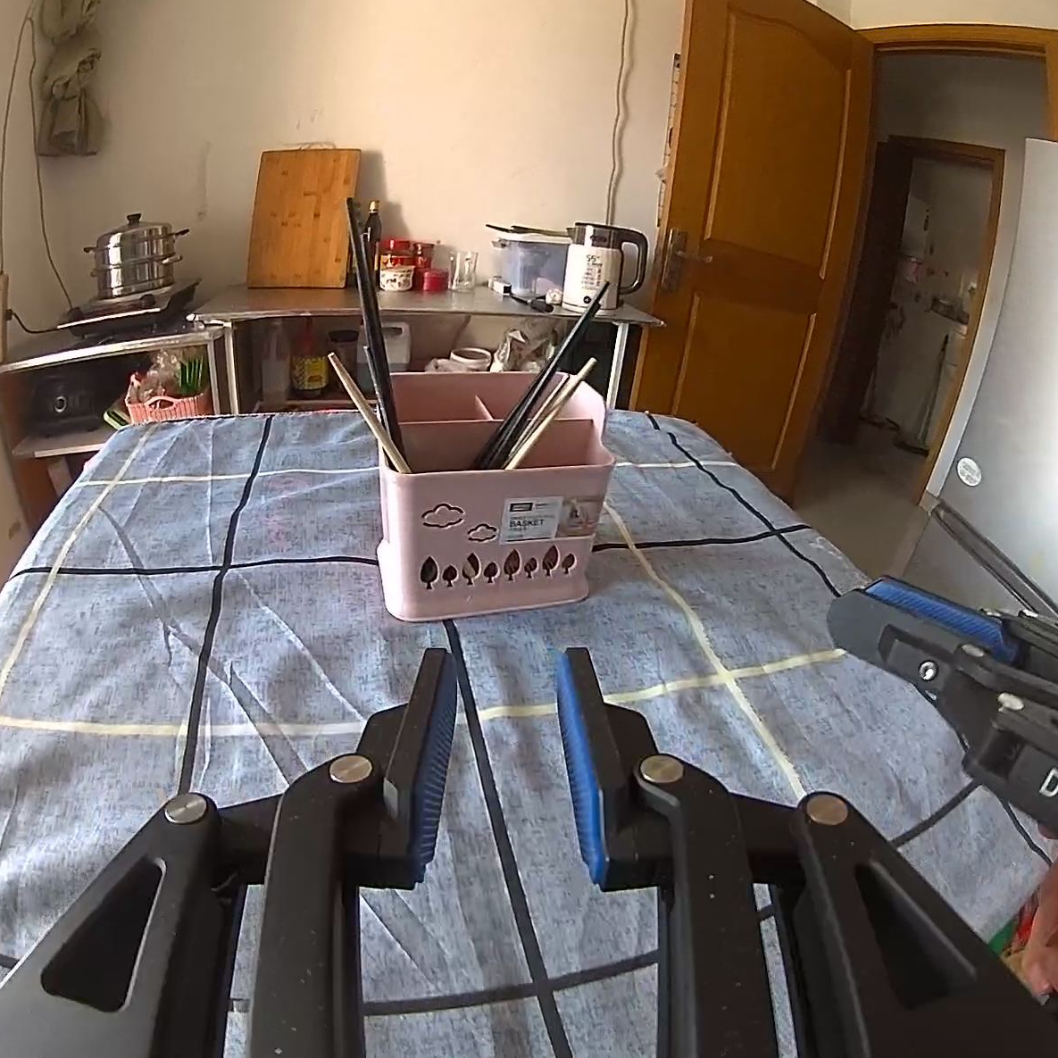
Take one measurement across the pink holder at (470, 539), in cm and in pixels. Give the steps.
Physical size ≈ 14.3 cm
Edges: (380, 496), (603, 498)
Size in pixels = √((603 − 380)² + (498 − 496)²) = 223 px
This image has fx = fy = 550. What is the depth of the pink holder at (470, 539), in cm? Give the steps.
Depth = focal length × physical size / size in pixels = 550 × 14.3 / 223 = 35.3 cm
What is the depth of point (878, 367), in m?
2.82
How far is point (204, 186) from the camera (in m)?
1.24
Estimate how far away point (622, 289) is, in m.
1.32
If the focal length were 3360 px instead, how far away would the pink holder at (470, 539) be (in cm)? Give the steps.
Depth = focal length × physical size / size in pixels = 3360 × 14.3 / 223 = 215.5 cm
